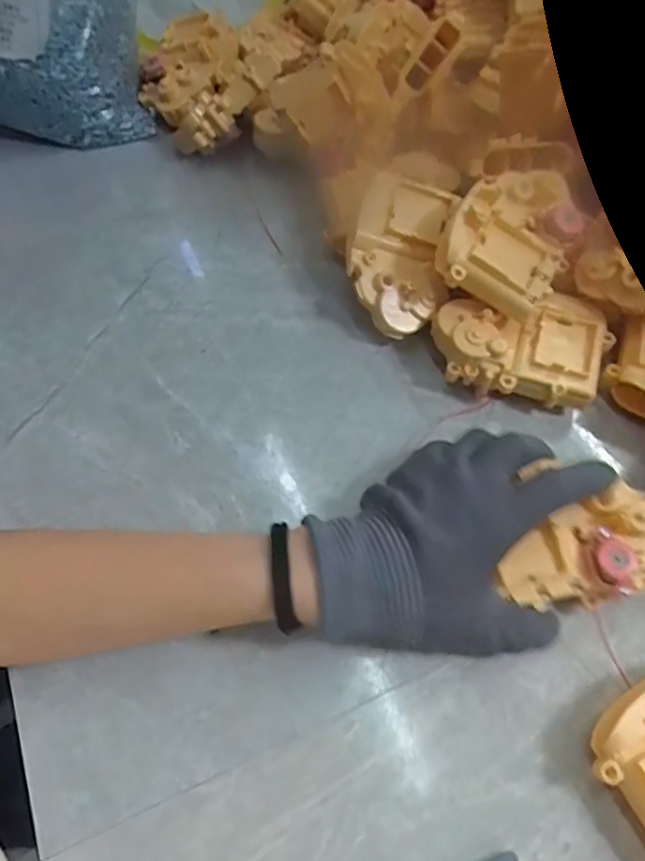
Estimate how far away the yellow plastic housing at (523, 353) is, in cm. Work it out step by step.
Edge pixels: (430, 325), (602, 361)
Real size ≈ 10.8 cm
Apparent size = √((602 - 430)² + (361 - 325)²) = 176 px
Focal length ≈ 610 px
Depth = focal length × real size / apparent size = 610 × 10.8 / 176 = 37.4 cm
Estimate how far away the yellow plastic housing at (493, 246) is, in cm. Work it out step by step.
Edge pixels: (514, 171), (515, 320)
Real size ≈ 9.1 cm
Apparent size = √((515 - 514)² + (320 - 171)²) = 149 px
Depth = focal length × real size / apparent size = 610 × 9.1 / 149 = 37.3 cm
